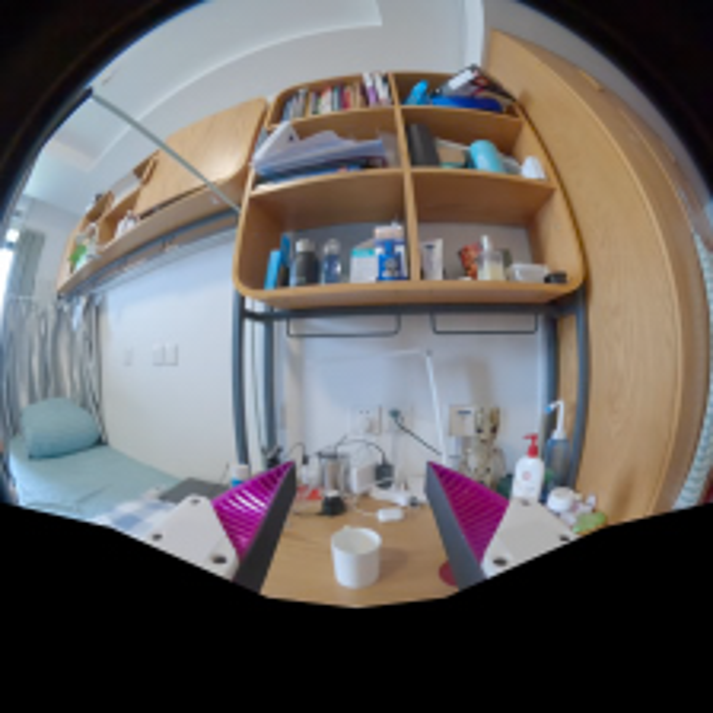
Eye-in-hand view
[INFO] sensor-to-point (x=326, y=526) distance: 21 inches
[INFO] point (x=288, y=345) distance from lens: 33 inches
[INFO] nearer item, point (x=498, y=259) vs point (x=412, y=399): point (x=498, y=259)
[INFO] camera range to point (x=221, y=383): 35 inches
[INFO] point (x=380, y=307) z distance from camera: 27 inches
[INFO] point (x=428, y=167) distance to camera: 22 inches
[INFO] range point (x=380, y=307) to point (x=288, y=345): 13 inches
